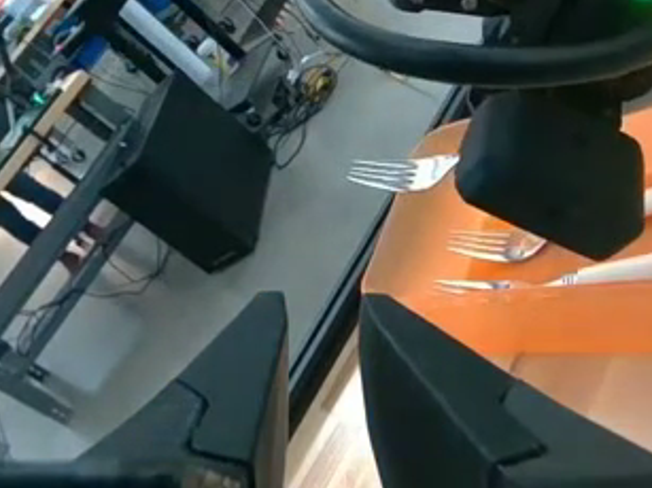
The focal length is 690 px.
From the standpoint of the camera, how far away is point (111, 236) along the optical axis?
10.078 feet

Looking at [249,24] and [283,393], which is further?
[249,24]

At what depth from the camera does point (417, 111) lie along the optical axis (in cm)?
234.7

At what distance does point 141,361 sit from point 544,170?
8.607 feet

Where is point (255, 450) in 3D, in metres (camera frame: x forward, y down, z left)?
(0.061, 0.018, 0.006)

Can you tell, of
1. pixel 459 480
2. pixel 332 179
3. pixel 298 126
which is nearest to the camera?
pixel 459 480

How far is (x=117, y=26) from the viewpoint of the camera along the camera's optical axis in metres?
3.166

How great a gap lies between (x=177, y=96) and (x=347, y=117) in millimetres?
670

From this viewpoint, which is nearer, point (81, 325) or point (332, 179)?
point (332, 179)

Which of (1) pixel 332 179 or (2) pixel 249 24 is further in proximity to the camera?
(2) pixel 249 24

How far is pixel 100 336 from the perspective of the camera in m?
3.091

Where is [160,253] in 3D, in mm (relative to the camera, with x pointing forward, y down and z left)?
(3186, 43, 782)

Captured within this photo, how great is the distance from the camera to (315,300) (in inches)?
83.39

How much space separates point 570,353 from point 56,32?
10.985 ft

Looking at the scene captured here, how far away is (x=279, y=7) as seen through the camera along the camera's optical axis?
13.087 ft

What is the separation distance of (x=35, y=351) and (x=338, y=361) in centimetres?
280.7

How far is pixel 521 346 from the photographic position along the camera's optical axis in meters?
0.360

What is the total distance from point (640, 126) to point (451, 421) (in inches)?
13.28

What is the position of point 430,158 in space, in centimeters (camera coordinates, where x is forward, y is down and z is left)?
(43.3, -5.4, -6.3)

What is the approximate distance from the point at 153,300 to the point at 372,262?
8.737 ft

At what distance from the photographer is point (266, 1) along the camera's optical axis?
419.2 centimetres

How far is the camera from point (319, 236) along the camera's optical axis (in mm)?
2312

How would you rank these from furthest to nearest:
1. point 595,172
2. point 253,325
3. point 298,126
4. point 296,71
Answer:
point 296,71, point 298,126, point 595,172, point 253,325
